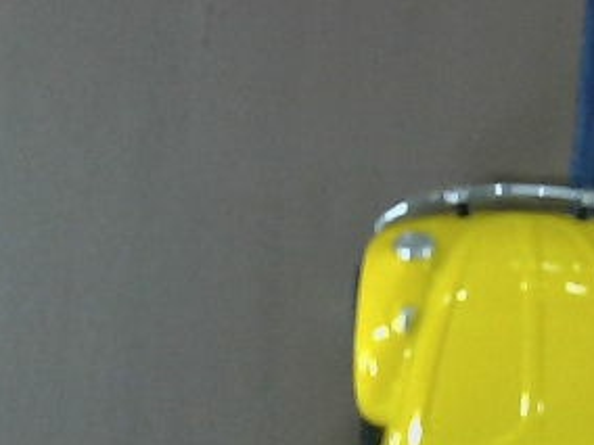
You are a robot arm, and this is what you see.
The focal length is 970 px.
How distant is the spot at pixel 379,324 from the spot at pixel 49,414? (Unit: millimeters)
62
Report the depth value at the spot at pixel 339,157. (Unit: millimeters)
152
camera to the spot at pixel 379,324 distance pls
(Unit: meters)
0.129
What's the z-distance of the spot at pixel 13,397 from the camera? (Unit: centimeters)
16.1
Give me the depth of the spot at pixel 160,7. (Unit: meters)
0.153
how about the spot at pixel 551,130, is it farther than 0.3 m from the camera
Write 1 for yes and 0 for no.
0
